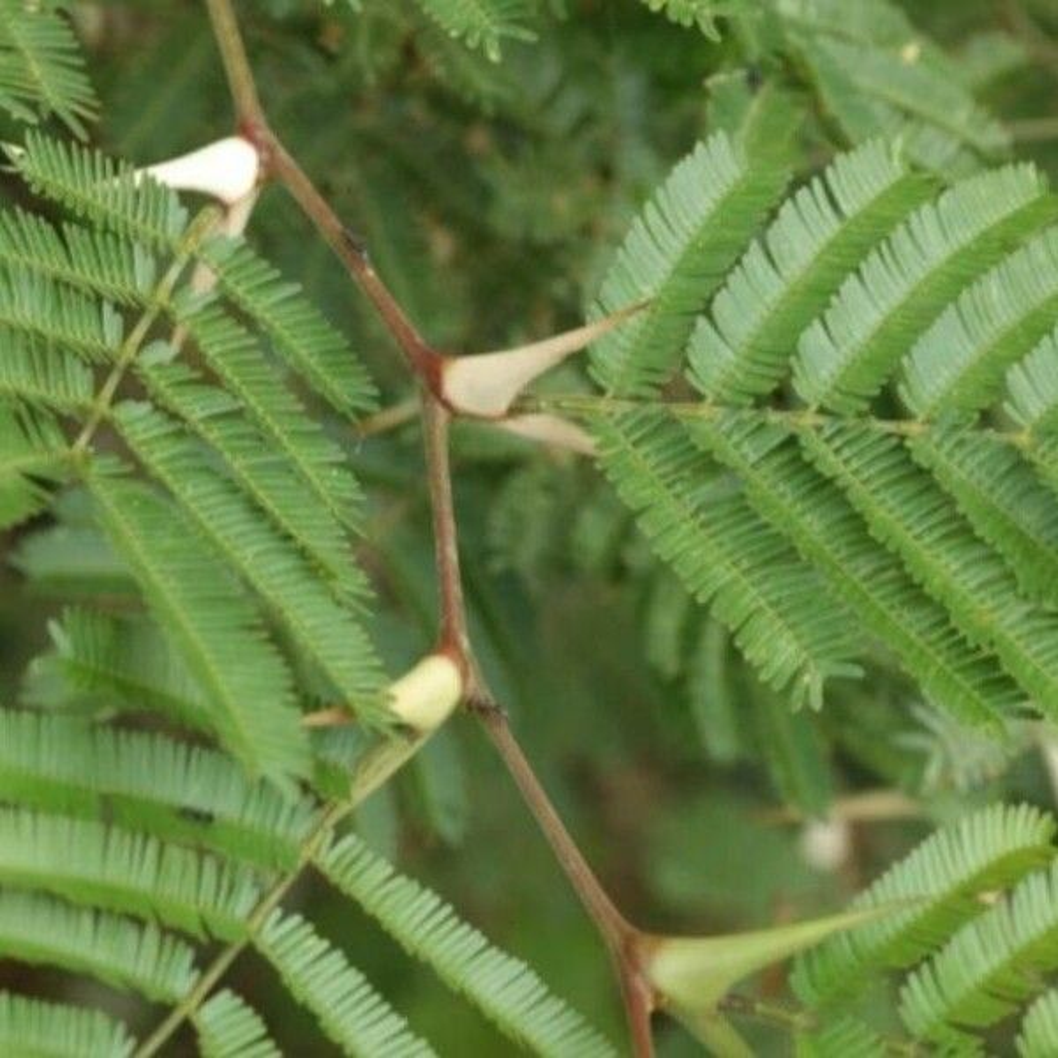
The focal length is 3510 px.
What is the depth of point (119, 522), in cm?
29.3
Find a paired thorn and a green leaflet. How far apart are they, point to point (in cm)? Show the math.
Paired thorn: at (515, 369), depth ≈ 31.3 cm
Green leaflet: at (859, 566), depth ≈ 30.7 cm
Difference in the image plane ≈ 3.5 cm
Depth difference = 31.3 − 30.7 = 0.6 cm
Total distance = √(difference in the image plane² + depth difference²) = √(3.5² + 0.6²) = 3.6 cm
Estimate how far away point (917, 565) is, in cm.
30.6
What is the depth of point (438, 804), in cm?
40.3
